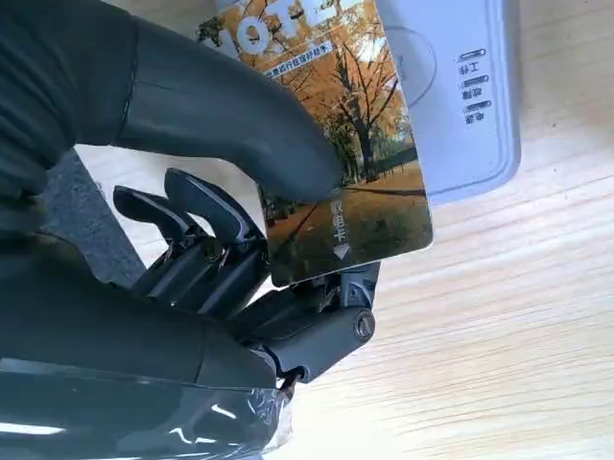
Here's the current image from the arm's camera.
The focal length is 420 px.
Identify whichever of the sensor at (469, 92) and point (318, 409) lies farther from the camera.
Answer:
point (318, 409)
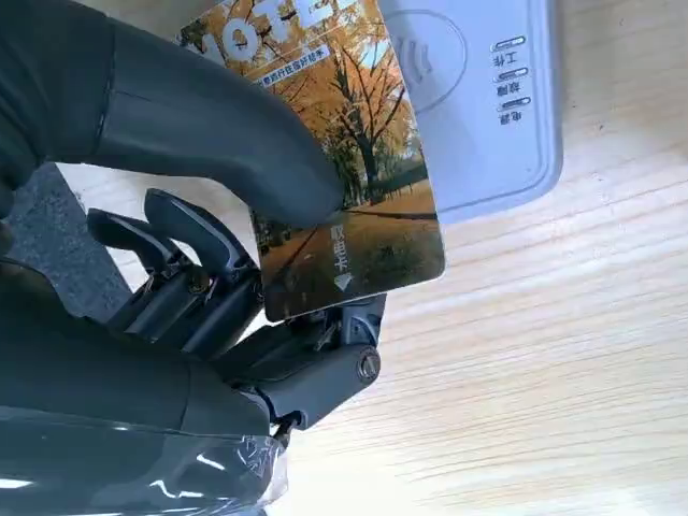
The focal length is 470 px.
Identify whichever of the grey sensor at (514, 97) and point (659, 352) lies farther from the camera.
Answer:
point (659, 352)
